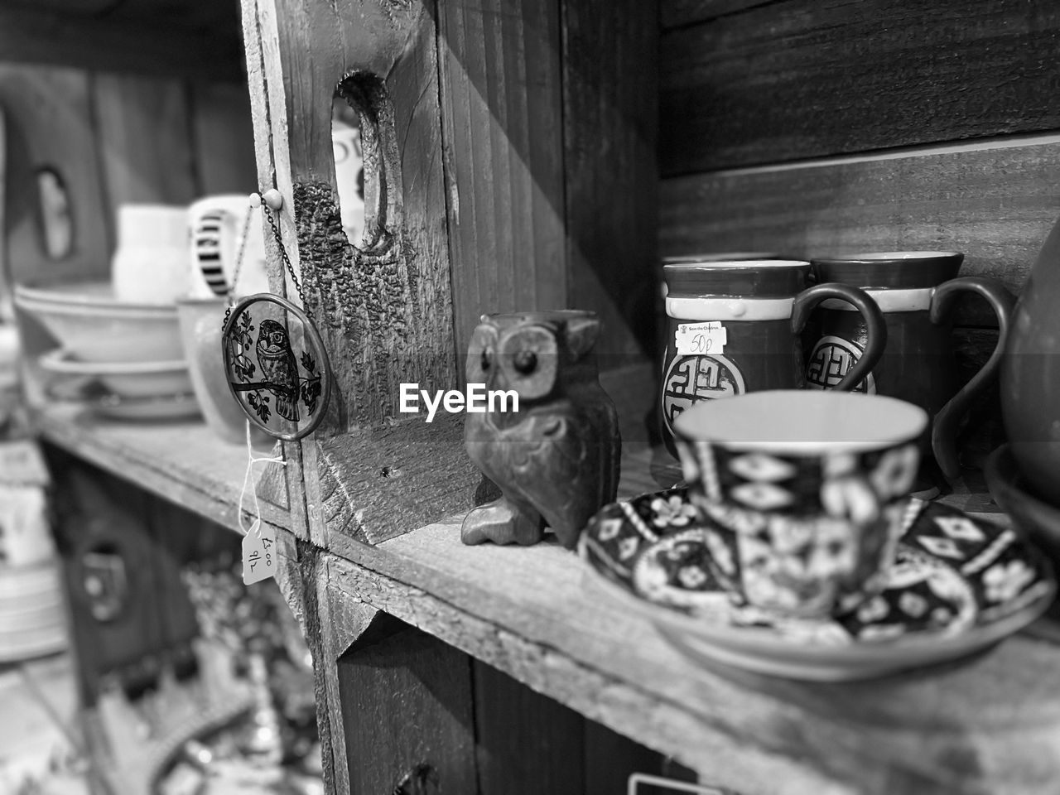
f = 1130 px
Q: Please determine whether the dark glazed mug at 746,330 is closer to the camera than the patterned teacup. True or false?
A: false
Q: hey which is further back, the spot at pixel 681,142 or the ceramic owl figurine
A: the spot at pixel 681,142
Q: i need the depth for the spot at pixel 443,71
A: 565 millimetres
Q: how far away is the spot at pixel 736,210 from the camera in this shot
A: 659 millimetres
